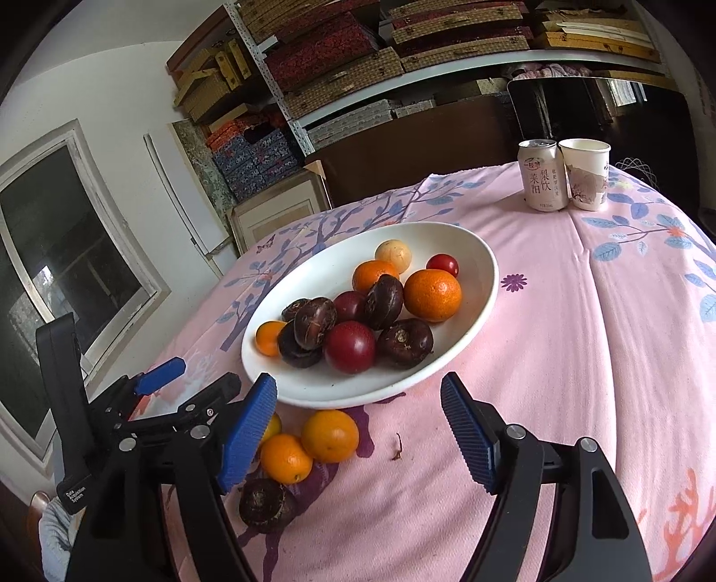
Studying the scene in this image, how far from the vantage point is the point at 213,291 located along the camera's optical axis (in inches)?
21.28

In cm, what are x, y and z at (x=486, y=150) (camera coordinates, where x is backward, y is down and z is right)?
(-86.4, -59.8, 48.8)

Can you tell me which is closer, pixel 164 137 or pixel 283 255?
pixel 283 255

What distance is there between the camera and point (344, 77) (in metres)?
0.830

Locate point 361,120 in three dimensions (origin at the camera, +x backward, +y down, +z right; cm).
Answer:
(-99.4, -79.3, 0.8)

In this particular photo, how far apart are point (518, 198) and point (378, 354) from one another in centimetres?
31.8

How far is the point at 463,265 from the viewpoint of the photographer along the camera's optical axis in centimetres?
25.2

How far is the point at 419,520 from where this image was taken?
11.6 cm

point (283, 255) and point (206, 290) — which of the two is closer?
point (283, 255)

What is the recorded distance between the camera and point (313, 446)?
151mm

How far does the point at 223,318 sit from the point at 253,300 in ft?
0.203

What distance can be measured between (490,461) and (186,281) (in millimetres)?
1504

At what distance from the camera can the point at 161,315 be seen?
1074 millimetres

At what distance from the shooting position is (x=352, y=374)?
19.8 cm

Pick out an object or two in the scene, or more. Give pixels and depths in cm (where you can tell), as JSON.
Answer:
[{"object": "plate", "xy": [313, 390], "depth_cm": 20.9}, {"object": "brown stem scrap", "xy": [397, 448], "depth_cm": 15.9}, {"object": "drink can", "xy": [543, 175], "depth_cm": 25.5}, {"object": "paper cup", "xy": [585, 175]}, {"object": "dark fruit", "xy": [267, 505], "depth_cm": 13.4}]

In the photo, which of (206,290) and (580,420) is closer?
(580,420)

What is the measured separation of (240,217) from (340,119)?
0.744 meters

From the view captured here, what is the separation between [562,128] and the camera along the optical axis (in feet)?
2.035
